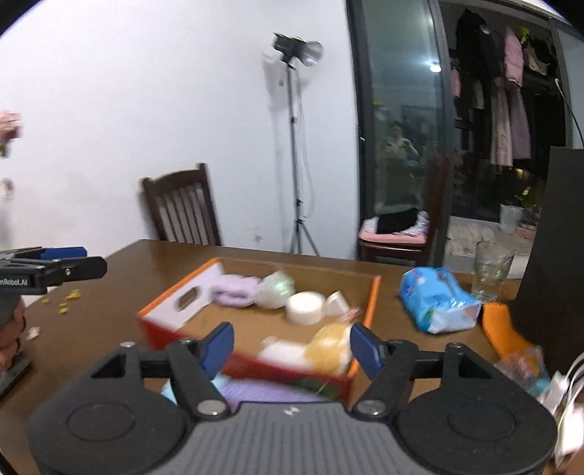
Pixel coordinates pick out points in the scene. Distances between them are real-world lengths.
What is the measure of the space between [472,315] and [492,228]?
3126 millimetres

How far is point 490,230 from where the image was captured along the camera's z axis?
2555 millimetres

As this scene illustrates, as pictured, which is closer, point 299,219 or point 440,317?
point 440,317

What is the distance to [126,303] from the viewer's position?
527 millimetres

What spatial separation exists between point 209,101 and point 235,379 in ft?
4.354

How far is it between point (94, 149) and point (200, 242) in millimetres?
655

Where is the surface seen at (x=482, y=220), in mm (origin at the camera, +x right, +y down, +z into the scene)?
(2379, -552, 2785)

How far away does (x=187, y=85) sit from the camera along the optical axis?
3.238 ft

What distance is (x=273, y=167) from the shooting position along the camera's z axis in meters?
1.899

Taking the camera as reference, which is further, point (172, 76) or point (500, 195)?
point (500, 195)

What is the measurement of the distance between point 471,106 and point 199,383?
3.268m

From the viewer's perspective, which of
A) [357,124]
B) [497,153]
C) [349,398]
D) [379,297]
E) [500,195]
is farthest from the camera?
[500,195]

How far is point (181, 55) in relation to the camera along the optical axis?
0.892m

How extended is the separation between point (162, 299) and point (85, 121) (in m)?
0.735

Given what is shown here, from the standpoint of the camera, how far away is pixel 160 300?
0.408m

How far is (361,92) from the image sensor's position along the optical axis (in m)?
1.531

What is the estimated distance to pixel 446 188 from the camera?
124.9 cm

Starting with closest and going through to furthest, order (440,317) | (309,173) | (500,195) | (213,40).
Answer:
(440,317), (213,40), (309,173), (500,195)

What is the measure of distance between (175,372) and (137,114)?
1103 mm

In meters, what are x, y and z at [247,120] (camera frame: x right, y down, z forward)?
(-0.285, -0.892, 1.496)

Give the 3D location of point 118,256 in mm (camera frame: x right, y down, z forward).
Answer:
(-600, -26, 792)

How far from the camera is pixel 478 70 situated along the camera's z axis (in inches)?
61.95
